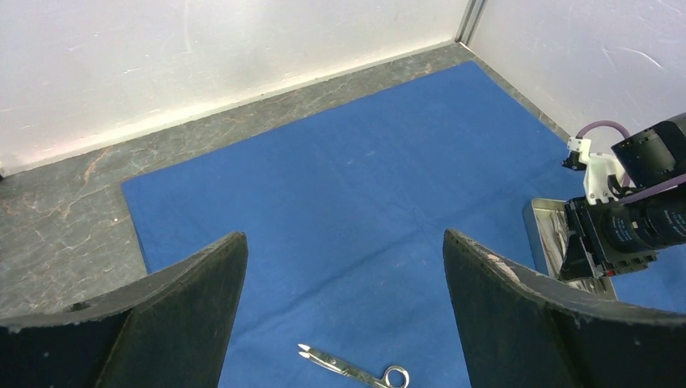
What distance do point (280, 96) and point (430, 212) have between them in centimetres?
36.3

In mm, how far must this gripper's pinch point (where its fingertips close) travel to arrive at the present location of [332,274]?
345

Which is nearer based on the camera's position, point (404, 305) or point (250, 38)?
point (404, 305)

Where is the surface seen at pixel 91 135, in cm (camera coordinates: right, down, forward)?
(-42.7, -9.9, 57.6)

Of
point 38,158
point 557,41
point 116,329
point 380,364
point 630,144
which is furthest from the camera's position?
point 557,41

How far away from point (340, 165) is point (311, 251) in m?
0.164

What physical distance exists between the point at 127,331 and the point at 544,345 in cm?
8.4

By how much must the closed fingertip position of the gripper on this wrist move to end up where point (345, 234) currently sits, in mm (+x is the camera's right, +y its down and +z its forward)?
(-2, 40, 368)

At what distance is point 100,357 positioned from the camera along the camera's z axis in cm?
6.0

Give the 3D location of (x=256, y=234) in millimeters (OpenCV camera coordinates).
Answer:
(-134, 56, 505)

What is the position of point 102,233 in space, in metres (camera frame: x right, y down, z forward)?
(-0.350, 0.054, 0.492)

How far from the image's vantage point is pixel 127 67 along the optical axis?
53.1cm

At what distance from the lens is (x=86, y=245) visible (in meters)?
0.480

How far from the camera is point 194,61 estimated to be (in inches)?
22.72

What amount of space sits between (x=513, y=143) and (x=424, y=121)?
0.558 feet

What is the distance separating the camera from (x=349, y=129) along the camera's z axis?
25.04 inches

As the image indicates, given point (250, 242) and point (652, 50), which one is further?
point (652, 50)

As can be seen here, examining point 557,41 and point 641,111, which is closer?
point 641,111

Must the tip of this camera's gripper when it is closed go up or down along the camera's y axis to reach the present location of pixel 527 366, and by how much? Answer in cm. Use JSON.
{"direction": "down", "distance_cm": 2.1}

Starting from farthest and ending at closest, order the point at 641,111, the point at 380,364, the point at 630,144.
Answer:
the point at 641,111, the point at 380,364, the point at 630,144

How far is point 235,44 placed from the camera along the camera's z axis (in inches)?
23.23

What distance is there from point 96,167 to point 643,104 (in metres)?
0.919

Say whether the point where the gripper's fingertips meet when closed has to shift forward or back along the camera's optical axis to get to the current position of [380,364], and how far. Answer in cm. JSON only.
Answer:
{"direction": "forward", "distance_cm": 27.3}

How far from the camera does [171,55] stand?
0.551 meters

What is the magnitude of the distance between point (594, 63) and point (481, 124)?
0.228m

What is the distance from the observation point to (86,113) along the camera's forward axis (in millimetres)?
549

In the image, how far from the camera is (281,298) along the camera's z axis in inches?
18.00
